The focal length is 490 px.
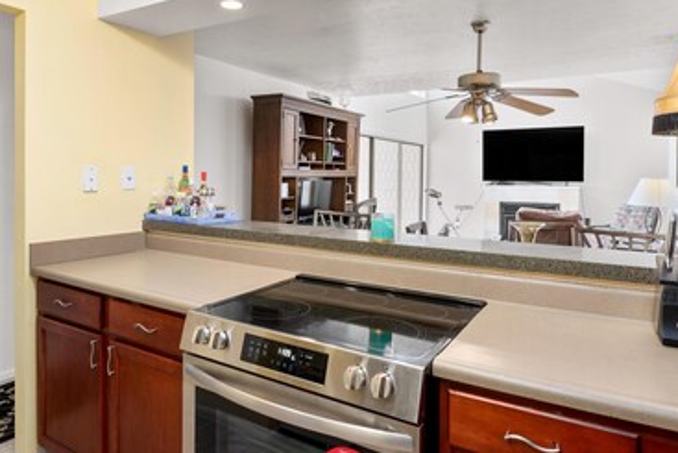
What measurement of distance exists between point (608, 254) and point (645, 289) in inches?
10.2

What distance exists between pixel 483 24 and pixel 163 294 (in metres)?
2.69

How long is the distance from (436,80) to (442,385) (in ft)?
15.2

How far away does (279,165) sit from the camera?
424 centimetres

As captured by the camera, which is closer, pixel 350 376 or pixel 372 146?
pixel 350 376

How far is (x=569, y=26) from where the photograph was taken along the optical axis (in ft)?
10.9

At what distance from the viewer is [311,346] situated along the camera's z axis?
126 centimetres

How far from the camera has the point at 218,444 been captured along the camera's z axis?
4.77ft

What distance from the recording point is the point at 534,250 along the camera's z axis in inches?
70.3

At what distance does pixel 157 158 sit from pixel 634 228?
5.60 m

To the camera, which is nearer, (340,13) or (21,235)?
(21,235)

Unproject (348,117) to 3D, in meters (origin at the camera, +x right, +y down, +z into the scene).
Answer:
(0.09, -1.21, 5.25)

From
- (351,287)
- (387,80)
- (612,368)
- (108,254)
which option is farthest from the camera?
(387,80)

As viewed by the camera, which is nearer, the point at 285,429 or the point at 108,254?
the point at 285,429

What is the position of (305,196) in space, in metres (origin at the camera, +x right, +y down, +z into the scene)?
(-0.34, -0.31, 4.75)

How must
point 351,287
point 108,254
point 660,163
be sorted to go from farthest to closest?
1. point 660,163
2. point 108,254
3. point 351,287

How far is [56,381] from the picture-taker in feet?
6.62

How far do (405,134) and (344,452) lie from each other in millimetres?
6505

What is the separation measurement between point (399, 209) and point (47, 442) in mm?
6018

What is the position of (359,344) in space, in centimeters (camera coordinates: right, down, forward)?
(5, 29, 126)

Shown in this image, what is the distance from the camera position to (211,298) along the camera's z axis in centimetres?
163

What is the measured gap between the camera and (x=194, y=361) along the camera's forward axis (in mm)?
1462

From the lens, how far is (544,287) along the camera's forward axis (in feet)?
5.27
